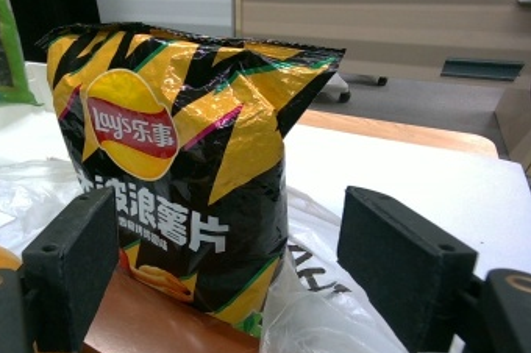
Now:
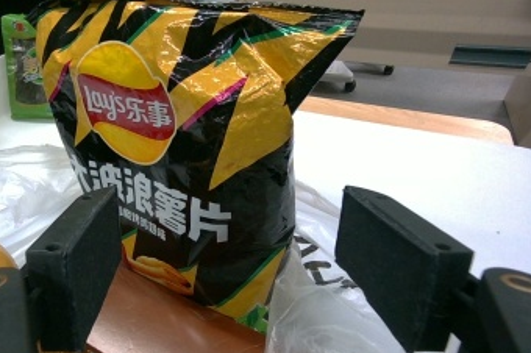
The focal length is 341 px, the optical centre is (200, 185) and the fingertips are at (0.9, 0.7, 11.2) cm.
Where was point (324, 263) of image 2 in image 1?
[318, 269]
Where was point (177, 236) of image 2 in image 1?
[178, 247]
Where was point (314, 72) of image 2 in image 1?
[303, 102]
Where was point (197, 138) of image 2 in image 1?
[197, 158]
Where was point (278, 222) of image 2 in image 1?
[272, 234]
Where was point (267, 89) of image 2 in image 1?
[261, 116]
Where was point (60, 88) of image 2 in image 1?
[69, 108]
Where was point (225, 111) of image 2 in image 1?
[223, 135]
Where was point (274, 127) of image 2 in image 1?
[267, 149]
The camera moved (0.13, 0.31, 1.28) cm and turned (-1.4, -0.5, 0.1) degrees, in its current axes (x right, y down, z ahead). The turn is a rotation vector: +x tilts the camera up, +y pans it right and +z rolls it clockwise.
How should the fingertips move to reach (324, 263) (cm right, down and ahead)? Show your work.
Match in image 1: (318, 269)
Lens distortion: small
Without the rotation = (318, 269) rotated by (1.4, 0.5, -0.1) degrees = (321, 260)
Shift in x = 321 − 324 = -3 px, too small to triangulate
Depth ≈ 23.2 cm
Right of the camera = (x − centre x) × depth / focal length = (324 − 200) × 23.2 / 341 = 8.4 cm
Down from the camera = (y − centre y) × depth / focal length = (263 − 185) × 23.2 / 341 = 5.3 cm
From the fingertips = (right, down, depth) − fingertips = (8.4, 5.3, 23.2) − (0.9, 0.7, 11.2) = (7.5, 4.6, 12.0) cm
Is that point where the fingertips would close? no
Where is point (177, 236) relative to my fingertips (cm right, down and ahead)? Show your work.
Match in image 1: (178, 247)
Lens distortion: small
Without the rotation = (178, 247) rotated by (1.4, 0.5, -0.1) degrees = (181, 238)
Shift in x = 181 − 177 = 4 px, too small to triangulate
Depth ≈ 16.5 cm
Right of the camera = (x − centre x) × depth / focal length = (177 − 200) × 16.5 / 341 = -1.1 cm
Down from the camera = (y − centre y) × depth / focal length = (236 − 185) × 16.5 / 341 = 2.5 cm
From the fingertips = (right, down, depth) − fingertips = (-1.1, 2.5, 16.5) − (0.9, 0.7, 11.2) = (-2.0, 1.8, 5.3) cm
Is that point where the fingertips would close? no
